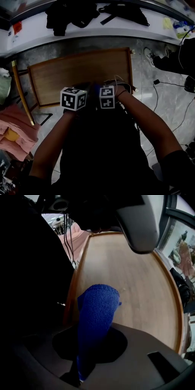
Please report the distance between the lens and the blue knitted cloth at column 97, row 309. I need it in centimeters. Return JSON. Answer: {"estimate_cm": 6.4}
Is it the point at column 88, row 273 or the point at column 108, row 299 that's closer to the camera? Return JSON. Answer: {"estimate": "point at column 108, row 299"}
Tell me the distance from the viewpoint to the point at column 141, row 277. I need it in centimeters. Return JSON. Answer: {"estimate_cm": 13.3}
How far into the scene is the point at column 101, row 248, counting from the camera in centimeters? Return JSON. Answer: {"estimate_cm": 20.9}
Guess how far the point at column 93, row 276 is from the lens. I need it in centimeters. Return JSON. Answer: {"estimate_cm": 15.4}
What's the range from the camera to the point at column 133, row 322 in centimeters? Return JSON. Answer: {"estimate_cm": 9.8}
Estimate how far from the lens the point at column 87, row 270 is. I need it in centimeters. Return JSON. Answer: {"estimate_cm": 16.6}
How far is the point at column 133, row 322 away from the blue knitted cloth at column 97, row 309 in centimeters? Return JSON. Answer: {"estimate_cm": 9.0}
